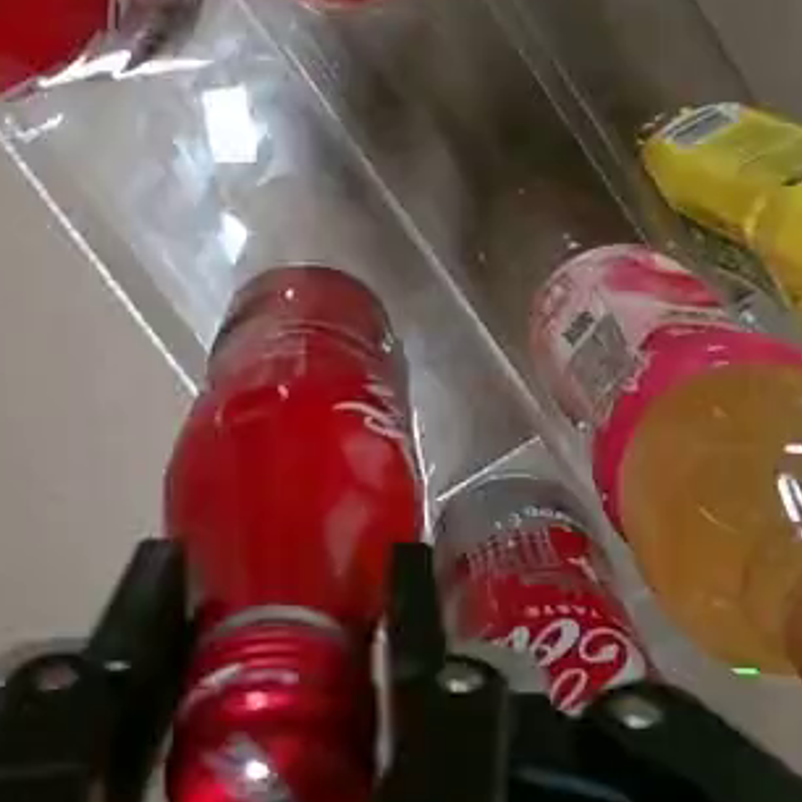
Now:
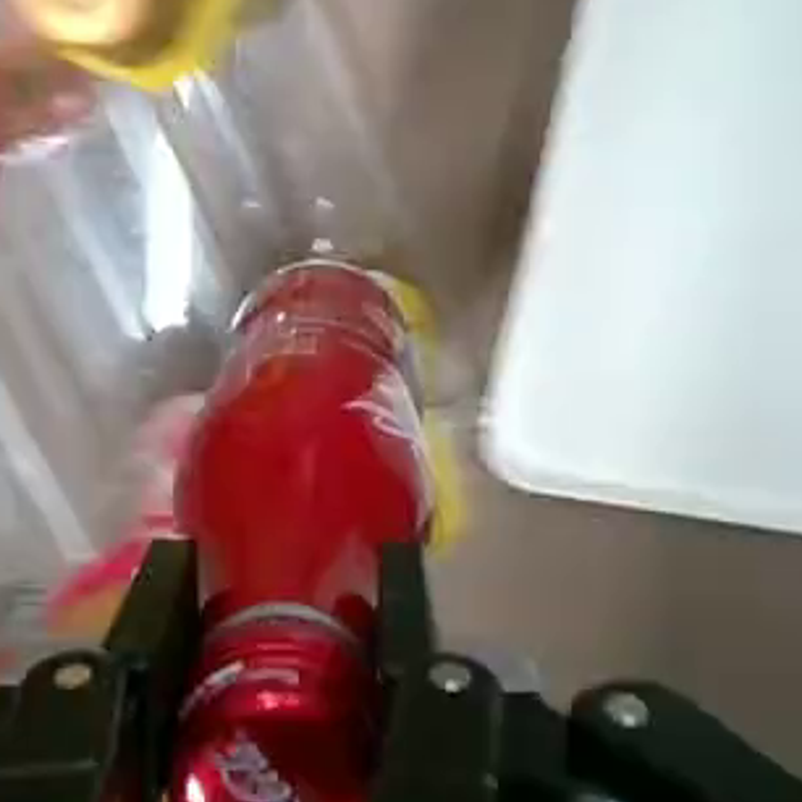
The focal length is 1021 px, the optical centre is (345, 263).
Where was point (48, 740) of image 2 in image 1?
on the gripper
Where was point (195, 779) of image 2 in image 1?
moved
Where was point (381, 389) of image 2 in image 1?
moved
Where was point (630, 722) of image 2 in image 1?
on the gripper
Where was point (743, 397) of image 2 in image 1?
out of view
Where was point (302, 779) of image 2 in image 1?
moved
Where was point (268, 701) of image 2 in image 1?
moved
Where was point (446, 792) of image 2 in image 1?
on the gripper
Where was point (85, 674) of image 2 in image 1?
on the gripper
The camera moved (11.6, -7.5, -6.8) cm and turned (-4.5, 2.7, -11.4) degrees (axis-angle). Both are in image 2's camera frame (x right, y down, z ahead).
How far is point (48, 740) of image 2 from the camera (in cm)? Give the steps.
Same point in image 1: it moves with the camera, so can't triangulate
Depth ≈ 9.6 cm
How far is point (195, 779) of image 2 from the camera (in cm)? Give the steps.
Same point in image 1: it moved, so can't triangulate
Depth ≈ 11.8 cm
